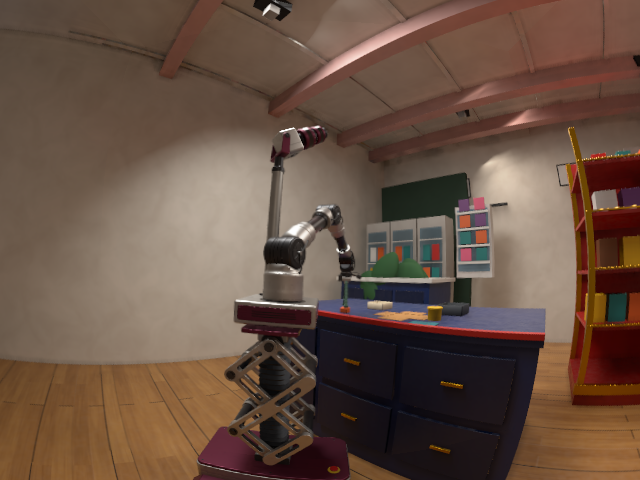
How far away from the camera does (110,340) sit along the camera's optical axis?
2054 millimetres

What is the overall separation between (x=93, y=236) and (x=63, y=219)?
364 mm

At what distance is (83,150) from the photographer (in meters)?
1.94

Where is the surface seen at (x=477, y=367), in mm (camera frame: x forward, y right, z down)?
(879, 608, 492)

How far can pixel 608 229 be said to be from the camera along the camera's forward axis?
1.73m

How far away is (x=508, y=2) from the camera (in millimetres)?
1300

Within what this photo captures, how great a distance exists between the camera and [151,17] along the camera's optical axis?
1.77 m

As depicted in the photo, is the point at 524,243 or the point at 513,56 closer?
the point at 513,56

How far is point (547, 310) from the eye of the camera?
303.3 cm

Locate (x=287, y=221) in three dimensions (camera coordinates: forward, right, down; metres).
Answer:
(3.710, -0.435, -0.248)

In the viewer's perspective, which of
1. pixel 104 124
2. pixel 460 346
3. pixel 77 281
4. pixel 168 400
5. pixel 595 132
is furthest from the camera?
pixel 595 132

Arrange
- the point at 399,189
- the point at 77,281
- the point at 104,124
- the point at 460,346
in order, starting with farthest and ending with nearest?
1. the point at 399,189
2. the point at 104,124
3. the point at 77,281
4. the point at 460,346

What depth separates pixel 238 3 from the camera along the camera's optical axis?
183.3 centimetres

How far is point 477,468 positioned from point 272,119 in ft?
13.49

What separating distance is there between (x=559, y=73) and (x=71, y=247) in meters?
5.47

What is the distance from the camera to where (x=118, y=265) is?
2.20 metres

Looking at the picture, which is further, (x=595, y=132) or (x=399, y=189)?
(x=399, y=189)

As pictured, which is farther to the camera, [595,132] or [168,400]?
[595,132]

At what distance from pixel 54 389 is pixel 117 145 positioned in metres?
2.33

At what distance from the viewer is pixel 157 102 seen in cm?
248.6

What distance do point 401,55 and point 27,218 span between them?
163.43 inches

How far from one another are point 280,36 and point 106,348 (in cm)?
356.6

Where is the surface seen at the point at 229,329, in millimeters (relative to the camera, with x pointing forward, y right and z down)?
(3006, -1050, 1038)
